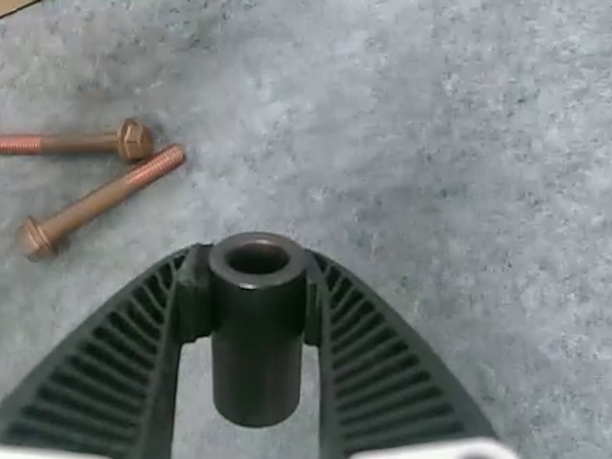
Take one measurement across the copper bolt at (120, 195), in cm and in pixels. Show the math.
Real size: about 6.7 cm
Edge pixels: (20, 246), (175, 168)
Size in pixels = sqrt((175 - 20)^2 + (246 - 168)^2) = 174 px
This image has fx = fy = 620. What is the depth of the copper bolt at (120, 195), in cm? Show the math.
Distance = focal length * real size / size in pixels = 620 * 6.7 / 174 = 23.9 cm
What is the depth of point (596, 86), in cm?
26.1
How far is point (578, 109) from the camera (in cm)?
25.7
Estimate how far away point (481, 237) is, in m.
0.237
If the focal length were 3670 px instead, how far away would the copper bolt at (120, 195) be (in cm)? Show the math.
Distance = focal length * real size / size in pixels = 3670 * 6.7 / 174 = 141.3 cm
